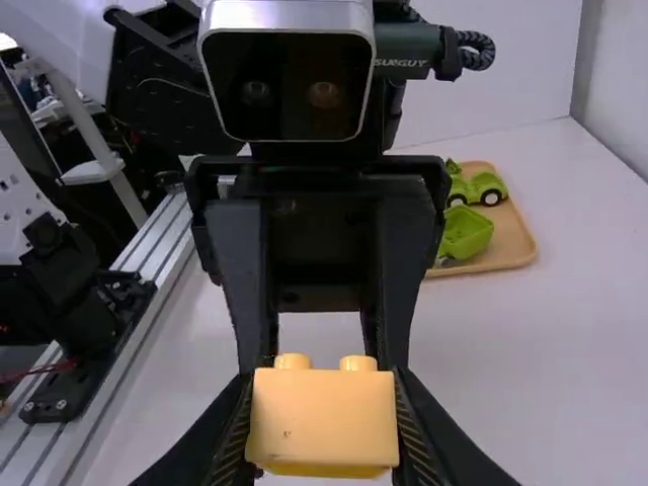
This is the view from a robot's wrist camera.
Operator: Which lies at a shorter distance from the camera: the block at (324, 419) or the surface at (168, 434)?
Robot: The block at (324, 419).
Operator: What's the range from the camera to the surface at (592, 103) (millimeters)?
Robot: 701 millimeters.
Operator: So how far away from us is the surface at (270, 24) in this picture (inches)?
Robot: 3.5 inches.
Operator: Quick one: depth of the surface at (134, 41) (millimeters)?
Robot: 187 millimeters.
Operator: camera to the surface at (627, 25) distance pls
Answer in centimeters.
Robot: 57.9 centimeters.
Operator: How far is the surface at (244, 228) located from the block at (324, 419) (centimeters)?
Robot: 6.8 centimeters.
